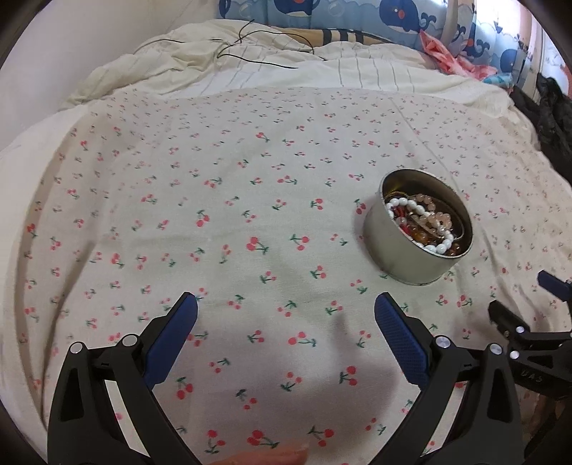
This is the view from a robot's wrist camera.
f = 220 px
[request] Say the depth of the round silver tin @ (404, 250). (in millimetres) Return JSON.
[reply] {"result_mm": 142}
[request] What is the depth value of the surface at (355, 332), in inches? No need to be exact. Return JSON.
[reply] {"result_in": 5}
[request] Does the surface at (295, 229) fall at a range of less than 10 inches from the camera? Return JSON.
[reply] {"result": true}
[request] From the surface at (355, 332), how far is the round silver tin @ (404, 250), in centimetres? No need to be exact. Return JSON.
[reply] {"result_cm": 7}
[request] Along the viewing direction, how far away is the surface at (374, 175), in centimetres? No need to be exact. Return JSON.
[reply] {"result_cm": 23}
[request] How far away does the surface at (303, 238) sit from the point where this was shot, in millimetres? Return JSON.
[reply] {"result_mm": 184}
